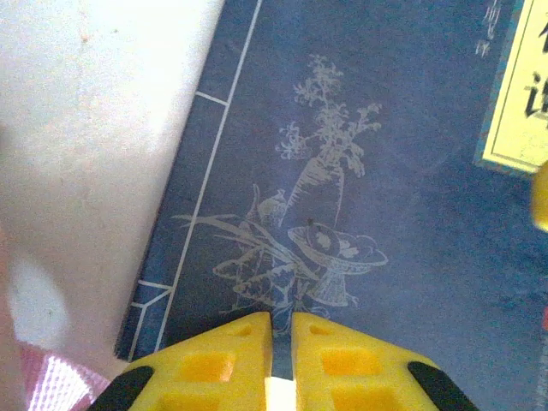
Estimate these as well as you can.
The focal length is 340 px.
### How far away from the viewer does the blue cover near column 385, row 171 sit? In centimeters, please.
9.9 centimeters

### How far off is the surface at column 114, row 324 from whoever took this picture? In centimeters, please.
8.5 centimeters

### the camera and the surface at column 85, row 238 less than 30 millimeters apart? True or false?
false

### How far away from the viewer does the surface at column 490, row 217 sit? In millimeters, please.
110 millimeters

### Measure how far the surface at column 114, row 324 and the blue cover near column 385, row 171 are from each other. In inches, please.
3.4 inches

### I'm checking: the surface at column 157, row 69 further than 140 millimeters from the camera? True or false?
false

